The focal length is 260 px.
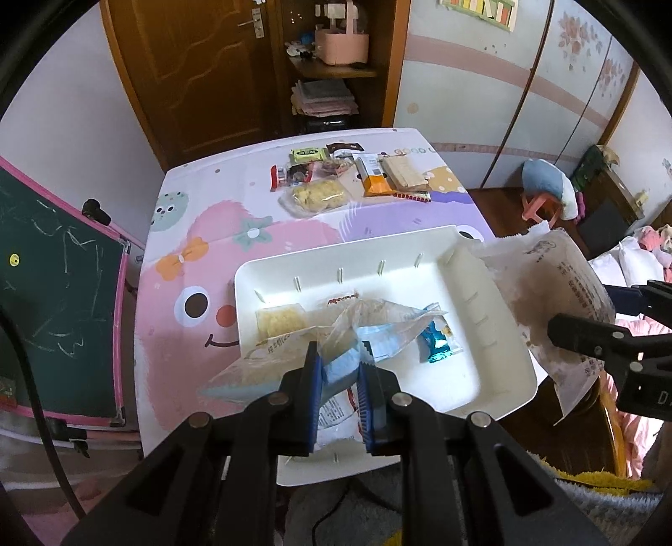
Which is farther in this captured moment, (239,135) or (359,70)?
(239,135)

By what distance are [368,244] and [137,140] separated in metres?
1.58

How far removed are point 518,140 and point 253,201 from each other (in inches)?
61.07

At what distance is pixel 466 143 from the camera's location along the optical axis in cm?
107.3

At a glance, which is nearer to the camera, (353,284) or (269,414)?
(269,414)

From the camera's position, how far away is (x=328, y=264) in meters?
0.33

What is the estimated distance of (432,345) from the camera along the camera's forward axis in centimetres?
31.2

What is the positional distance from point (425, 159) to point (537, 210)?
57.46 inches

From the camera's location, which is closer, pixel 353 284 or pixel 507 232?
pixel 353 284

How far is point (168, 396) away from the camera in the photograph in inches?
11.57

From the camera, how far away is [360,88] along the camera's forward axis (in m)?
0.95

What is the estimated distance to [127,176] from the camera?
0.94 m

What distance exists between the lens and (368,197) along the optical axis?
45.4 centimetres

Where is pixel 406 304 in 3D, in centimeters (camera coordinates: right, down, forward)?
(10.4, 2.9, 36.2)

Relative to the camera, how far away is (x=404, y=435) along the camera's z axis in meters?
0.07

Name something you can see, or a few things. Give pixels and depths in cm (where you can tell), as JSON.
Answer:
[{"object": "blue candy", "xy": [437, 340], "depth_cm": 31.1}, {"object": "tabletop", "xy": [202, 235], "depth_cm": 41.8}, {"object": "clear snack bag", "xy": [336, 336]}, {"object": "white tray", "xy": [496, 336], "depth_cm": 29.6}]

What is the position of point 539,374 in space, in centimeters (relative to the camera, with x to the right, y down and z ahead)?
(33.6, 14.7, 30.5)

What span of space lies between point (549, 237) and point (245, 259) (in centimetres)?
39.2
